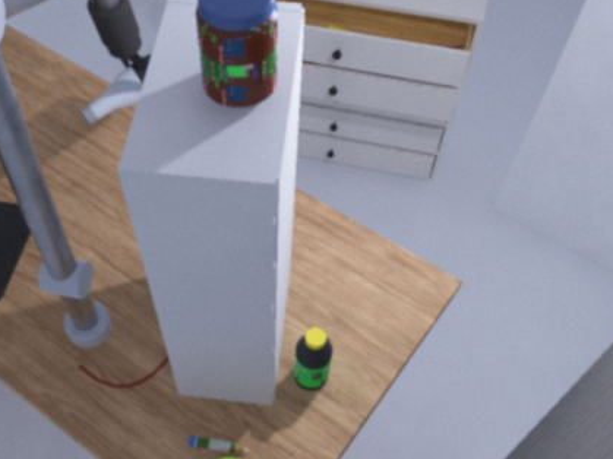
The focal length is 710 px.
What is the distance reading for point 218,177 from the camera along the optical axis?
0.675 metres

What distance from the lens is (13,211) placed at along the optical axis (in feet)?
4.322

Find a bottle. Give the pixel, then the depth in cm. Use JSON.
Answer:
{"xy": [312, 360], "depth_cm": 106.4}

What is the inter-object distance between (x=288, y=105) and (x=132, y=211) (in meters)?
0.193

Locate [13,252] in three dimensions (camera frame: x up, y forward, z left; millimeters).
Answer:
(-41, 1264, 536)

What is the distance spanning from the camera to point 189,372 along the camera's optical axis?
41.38 inches

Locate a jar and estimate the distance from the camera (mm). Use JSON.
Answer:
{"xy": [237, 37], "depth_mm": 653}

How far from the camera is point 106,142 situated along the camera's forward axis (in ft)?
4.725

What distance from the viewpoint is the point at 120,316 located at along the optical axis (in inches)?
47.60

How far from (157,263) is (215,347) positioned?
8.31 inches

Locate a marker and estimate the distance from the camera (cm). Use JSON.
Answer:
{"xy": [215, 445], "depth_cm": 106.9}

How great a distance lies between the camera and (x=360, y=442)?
6.630 ft

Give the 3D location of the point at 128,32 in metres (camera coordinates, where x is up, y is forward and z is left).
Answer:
(0.306, 1.121, 0.281)

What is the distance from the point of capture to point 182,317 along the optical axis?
35.85 inches

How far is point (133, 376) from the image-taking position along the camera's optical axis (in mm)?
1145
